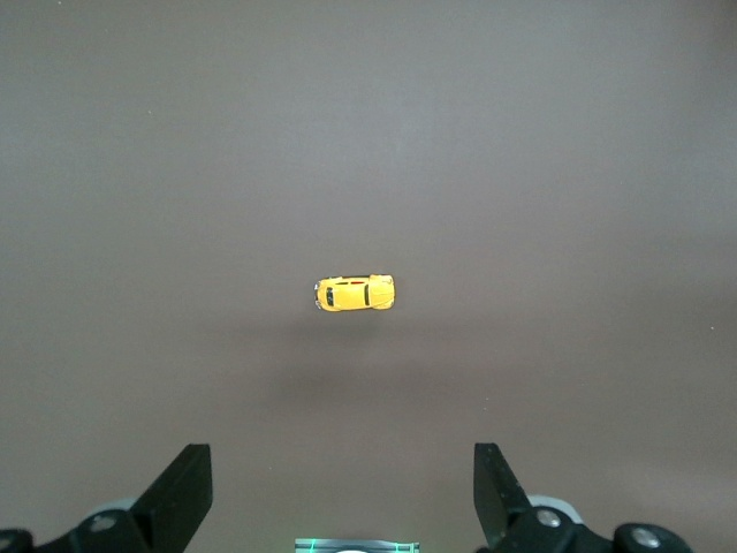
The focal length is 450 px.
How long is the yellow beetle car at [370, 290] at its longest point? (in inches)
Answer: 4.3 in
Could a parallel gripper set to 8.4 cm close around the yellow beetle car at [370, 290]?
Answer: yes
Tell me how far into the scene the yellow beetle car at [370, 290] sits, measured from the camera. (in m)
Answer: 0.601 m
